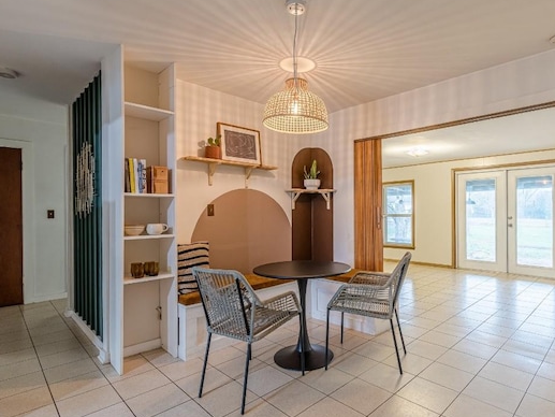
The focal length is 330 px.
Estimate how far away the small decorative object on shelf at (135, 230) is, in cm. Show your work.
Opposite edges: (124, 230), (144, 230)
Actual size ≈ 15.9 cm
Apparent size = 144 - 124 = 20 px
Depth = focal length · actual size / apparent size = 330 · 15.9 / 20 = 262.4 cm
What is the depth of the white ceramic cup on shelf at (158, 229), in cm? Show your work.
Opposite edges: (145, 228), (169, 228)
Actual size ≈ 18.9 cm
Apparent size = 169 - 145 = 24 px
Depth = focal length · actual size / apparent size = 330 · 18.9 / 24 = 259.9 cm
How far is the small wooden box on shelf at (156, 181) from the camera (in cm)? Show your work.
Opposite edges: (158, 165), (158, 194)
Actual size ≈ 23.0 cm
Apparent size = 194 - 165 = 29 px
Depth = focal length · actual size / apparent size = 330 · 23.0 / 29 = 261.7 cm
